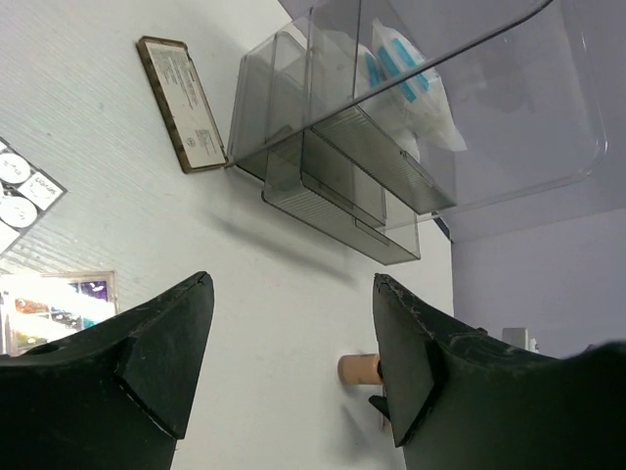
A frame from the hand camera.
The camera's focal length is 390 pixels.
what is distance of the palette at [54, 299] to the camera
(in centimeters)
25.4 centimeters

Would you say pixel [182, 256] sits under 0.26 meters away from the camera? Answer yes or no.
no

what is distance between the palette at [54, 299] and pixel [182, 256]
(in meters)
0.107 meters

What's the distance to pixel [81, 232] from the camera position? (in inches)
10.9 inches

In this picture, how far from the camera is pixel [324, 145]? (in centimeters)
39.3 centimeters

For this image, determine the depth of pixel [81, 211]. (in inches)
11.1 inches

